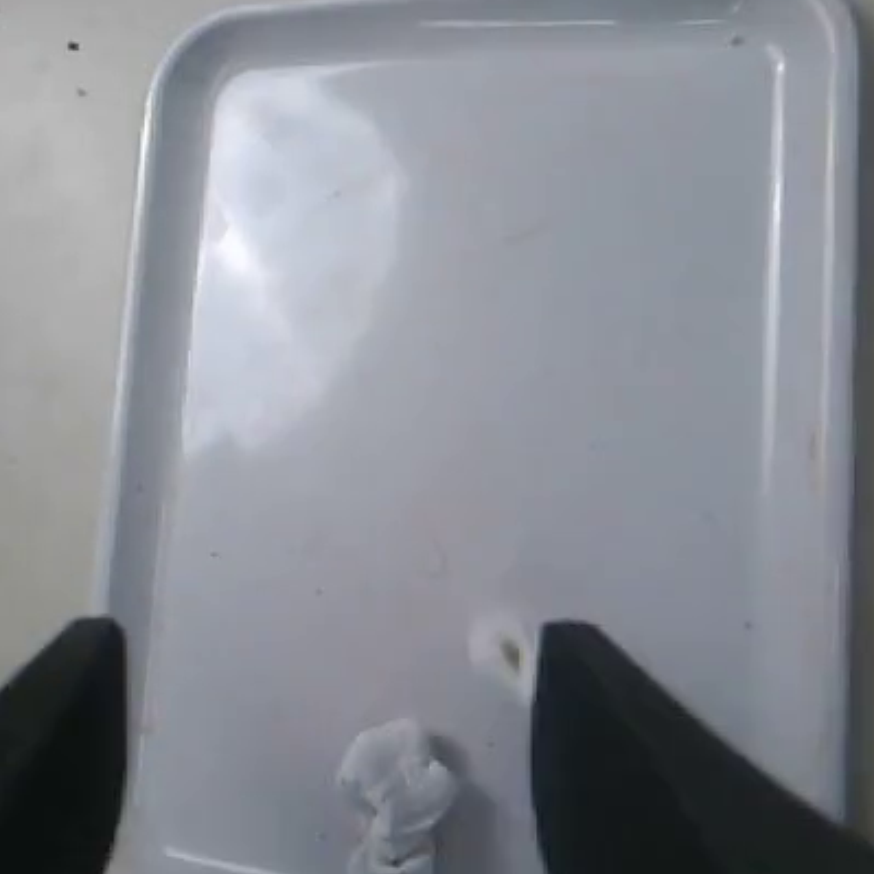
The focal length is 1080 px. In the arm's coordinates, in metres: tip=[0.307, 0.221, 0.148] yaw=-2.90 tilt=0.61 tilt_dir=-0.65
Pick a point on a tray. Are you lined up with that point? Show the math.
Tray: at (489, 334)
Spot straight below the gripper: (589, 607)
Offset right in the image ≈ -0.027 m
Offset up in the image ≈ 0.071 m
Image right, in the arm's axes = (cos(yaw), sin(yaw)) = (cos(-2.90), sin(-2.90)) = (-0.971, -0.239)
Image up, in the arm's axes = (-sin(yaw), cos(yaw)) = (0.239, -0.971)
Move = offset right × image right + offset up × image up = -0.027 × (-0.971, -0.239) + 0.071 × (0.239, -0.971) = (0.043, -0.062) m
Goal = tip + move = (0.307, 0.221) + (0.043, -0.062) = (0.350, 0.159) m
Distance to move = √(0.043² + (-0.062)²) = 0.075 m
Lined up (within 0.02 m)? 0.075 ≥ 0.02, so no
